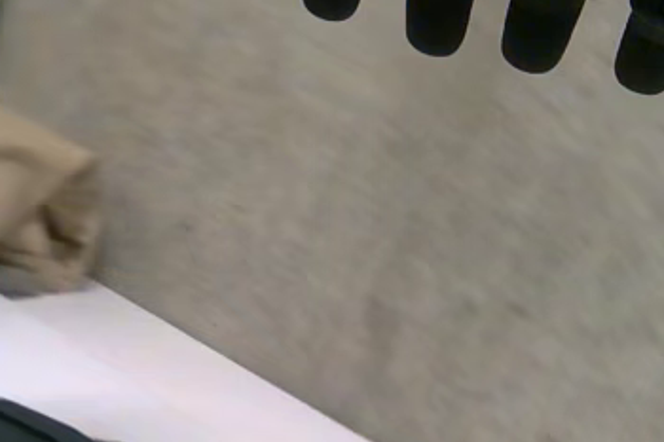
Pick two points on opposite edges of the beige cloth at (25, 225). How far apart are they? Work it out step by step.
Physical size ≈ 14.6 cm
Edge pixels: (14, 281), (46, 129)
Size in the image = √((46 - 14)² + (281 - 129)²) = 155 px
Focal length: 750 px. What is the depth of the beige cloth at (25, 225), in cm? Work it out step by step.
Distance = focal length × physical size / size in the image = 750 × 14.6 / 155 = 70.6 cm
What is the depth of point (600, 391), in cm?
61.1
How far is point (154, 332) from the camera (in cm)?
75.0
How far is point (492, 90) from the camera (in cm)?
64.2
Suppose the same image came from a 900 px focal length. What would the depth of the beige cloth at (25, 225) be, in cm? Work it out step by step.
Distance = focal length × physical size / size in the image = 900 × 14.6 / 155 = 84.8 cm
